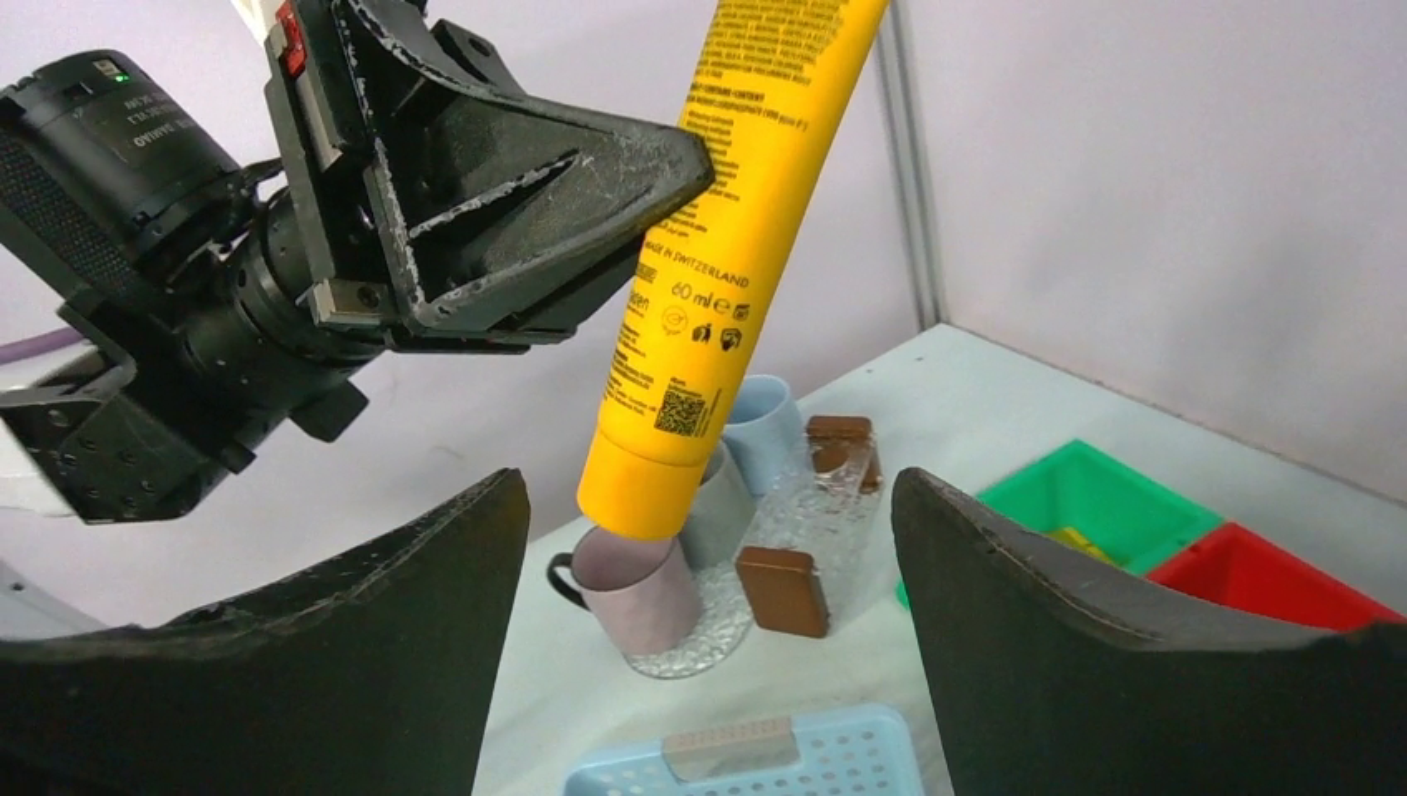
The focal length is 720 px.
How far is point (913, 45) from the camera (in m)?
0.759
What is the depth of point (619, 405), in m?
0.167
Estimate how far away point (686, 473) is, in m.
0.170
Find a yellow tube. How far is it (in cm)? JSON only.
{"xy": [788, 45], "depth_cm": 14.5}
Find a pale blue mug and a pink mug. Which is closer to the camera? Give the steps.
Pale blue mug: at (764, 431), depth ≈ 68.0 cm
Pink mug: at (637, 592), depth ≈ 54.3 cm
Comparison: 54.3 < 68.0
Closer to the camera: pink mug
